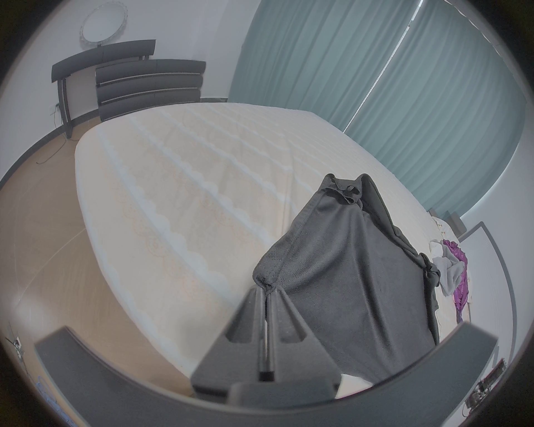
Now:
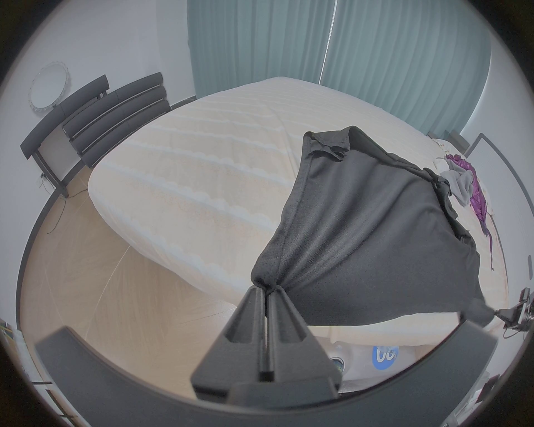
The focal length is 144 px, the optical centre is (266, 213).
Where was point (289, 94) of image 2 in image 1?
[312, 132]
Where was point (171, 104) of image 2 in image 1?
[202, 96]
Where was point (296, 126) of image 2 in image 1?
[306, 170]
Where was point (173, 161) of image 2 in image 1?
[156, 161]
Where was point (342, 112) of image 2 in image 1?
[357, 169]
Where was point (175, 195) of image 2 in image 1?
[136, 206]
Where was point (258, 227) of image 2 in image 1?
[211, 291]
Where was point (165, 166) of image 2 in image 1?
[145, 164]
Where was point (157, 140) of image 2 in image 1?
[156, 129]
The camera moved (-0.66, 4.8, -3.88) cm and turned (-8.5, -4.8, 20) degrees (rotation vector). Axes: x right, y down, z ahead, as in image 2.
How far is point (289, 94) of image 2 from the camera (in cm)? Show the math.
Match in image 1: (312, 132)
Lens distortion: too large to triangulate
Estimated depth ≈ 53.8 cm
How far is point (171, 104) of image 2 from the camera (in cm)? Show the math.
Match in image 1: (202, 96)
Lens distortion: too large to triangulate
Estimated depth ≈ 138.3 cm
